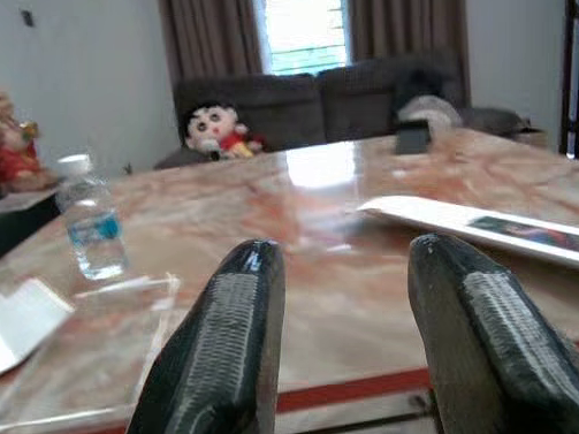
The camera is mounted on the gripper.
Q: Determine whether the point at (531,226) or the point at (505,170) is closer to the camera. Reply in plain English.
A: Of the point at (531,226) and the point at (505,170), the camera is closer to the point at (531,226).
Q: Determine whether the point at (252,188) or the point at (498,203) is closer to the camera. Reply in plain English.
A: Of the point at (252,188) and the point at (498,203), the camera is closer to the point at (498,203).
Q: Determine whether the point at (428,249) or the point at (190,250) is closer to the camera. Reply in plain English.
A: Of the point at (428,249) and the point at (190,250), the camera is closer to the point at (428,249).
